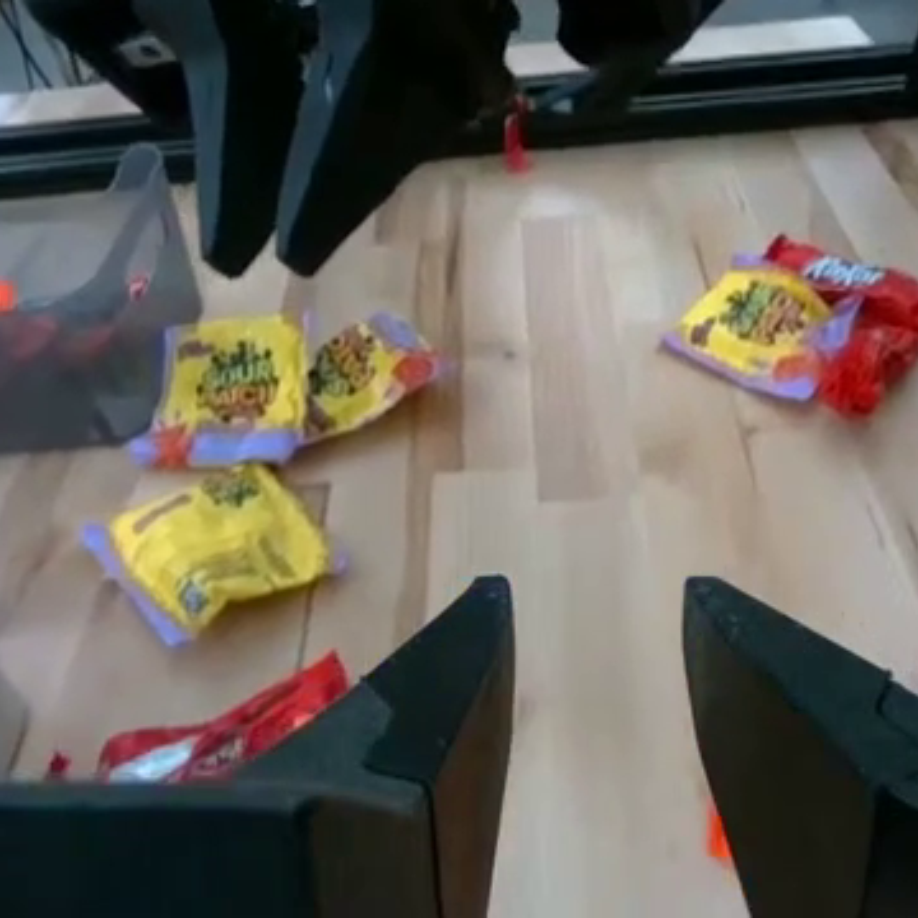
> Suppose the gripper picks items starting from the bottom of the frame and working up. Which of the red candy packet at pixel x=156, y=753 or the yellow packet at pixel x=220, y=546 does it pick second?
the yellow packet
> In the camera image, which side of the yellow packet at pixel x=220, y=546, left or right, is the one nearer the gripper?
right
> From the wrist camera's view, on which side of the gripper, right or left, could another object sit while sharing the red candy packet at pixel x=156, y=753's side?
left
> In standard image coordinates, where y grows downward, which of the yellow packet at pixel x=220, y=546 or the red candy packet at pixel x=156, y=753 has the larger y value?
the red candy packet
